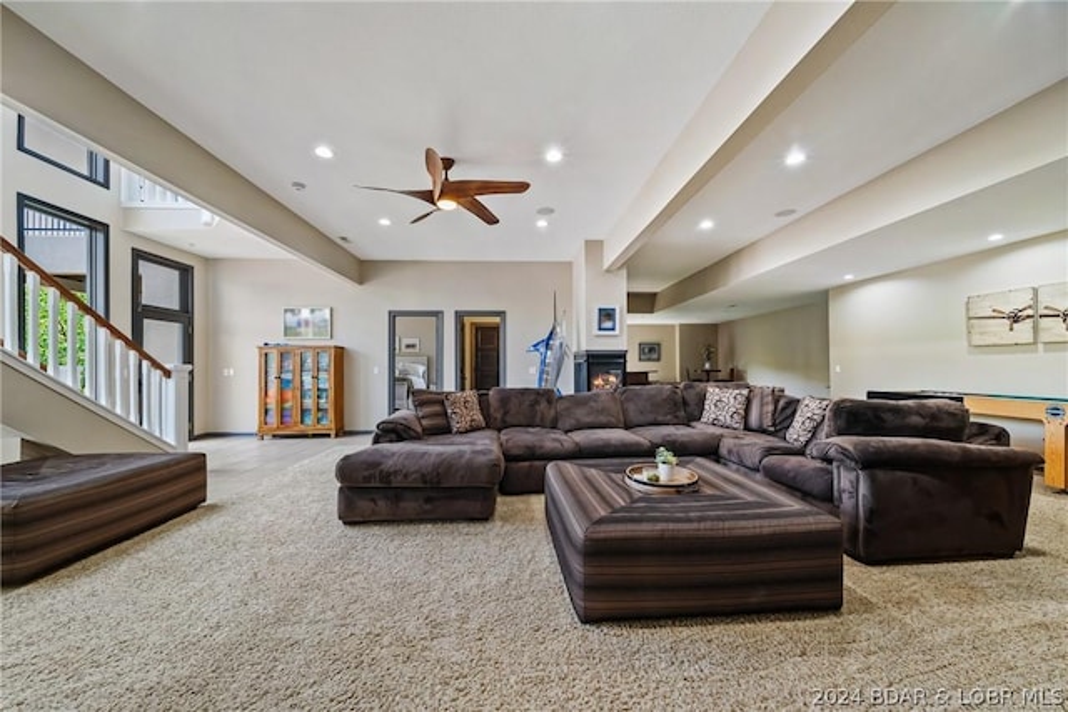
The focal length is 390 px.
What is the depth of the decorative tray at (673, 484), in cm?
208.2
